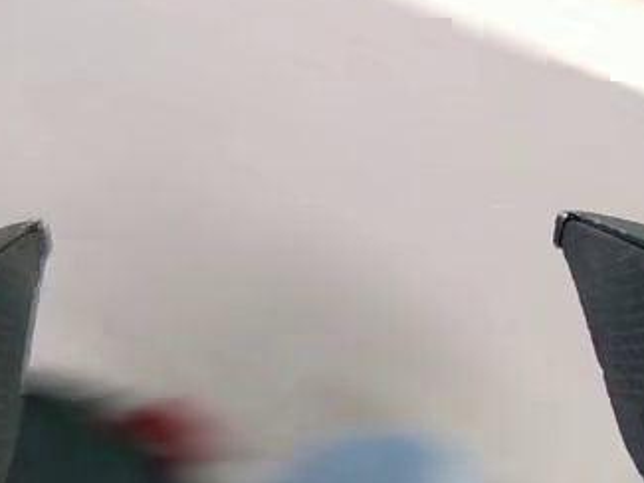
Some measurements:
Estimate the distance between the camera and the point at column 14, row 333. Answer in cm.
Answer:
8.9 cm
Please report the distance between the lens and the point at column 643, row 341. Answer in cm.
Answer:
9.3 cm
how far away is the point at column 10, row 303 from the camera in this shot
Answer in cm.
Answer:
8.8 cm
